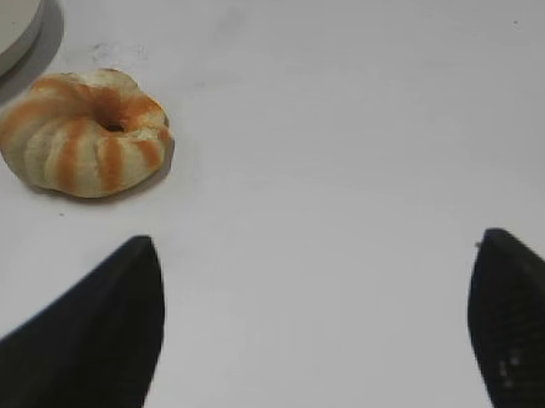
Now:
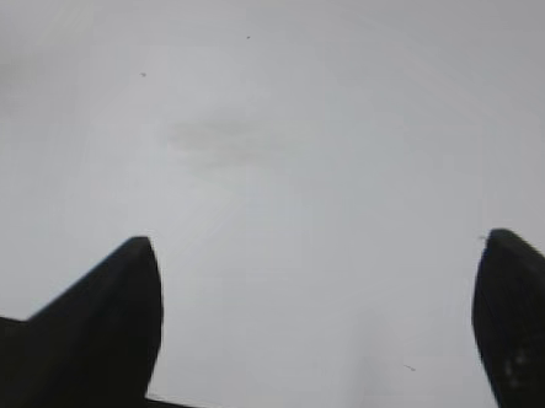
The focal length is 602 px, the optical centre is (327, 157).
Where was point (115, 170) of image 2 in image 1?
hidden
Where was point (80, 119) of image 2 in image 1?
[24, 272]
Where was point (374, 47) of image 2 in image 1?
[282, 181]
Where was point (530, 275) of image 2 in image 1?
on the gripper
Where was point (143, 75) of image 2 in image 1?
[83, 228]
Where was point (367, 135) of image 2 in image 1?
[284, 250]
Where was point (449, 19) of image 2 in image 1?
[340, 154]
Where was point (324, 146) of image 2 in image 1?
[247, 264]
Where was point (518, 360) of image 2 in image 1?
on the gripper
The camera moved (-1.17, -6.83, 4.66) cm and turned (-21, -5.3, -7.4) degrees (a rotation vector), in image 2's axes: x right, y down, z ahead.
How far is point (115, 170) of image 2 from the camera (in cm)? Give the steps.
In image 1: hidden, so can't triangulate
Depth by eye ≈ 31.5 cm
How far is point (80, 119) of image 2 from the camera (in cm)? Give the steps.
In image 1: (24, 272)
Lens distortion: small
Without the rotation = (24, 272) rotated by (21, 5.3, 7.4) degrees = (91, 14)
Shift in y = 14 - 119 = -105 px
Pixels from centre = 14 - 157 = -143 px
Depth = (focal length * move down - pixels from centre * move ahead) / shift = (602 * (-6.83) - (-143) * 4.66) / (-105) = (-4111.66 - (-666.38)) / (-105) = -3445.28 / (-105) = 32.8 cm
